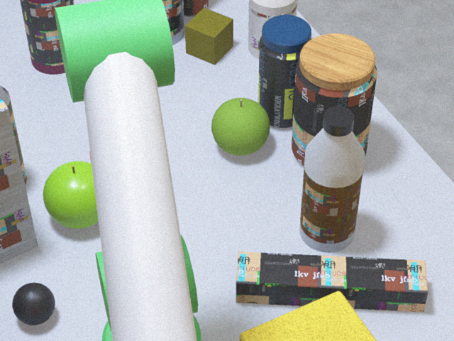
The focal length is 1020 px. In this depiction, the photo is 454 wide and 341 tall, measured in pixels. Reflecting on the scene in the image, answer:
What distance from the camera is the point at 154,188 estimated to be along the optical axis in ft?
2.356

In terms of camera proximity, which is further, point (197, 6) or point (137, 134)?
point (197, 6)

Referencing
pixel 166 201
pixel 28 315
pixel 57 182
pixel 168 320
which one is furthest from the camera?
pixel 57 182

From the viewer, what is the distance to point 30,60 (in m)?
1.328

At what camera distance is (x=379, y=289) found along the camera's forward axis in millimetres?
1028

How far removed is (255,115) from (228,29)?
0.188 m

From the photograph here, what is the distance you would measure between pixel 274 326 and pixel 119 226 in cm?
33.1

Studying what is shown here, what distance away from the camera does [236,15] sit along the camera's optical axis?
139.2 centimetres

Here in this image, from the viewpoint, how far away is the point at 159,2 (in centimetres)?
77.5

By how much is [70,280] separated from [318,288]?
262mm

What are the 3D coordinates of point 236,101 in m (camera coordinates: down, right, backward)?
(-0.080, 0.011, -1.181)

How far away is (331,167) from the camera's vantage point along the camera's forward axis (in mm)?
1016

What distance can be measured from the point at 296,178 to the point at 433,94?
127.8cm

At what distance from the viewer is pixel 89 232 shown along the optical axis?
44.33 inches

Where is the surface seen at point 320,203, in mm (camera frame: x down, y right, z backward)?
(34, 96, -1053)

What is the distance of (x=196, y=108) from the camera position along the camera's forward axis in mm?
1264

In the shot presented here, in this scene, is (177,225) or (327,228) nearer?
(177,225)

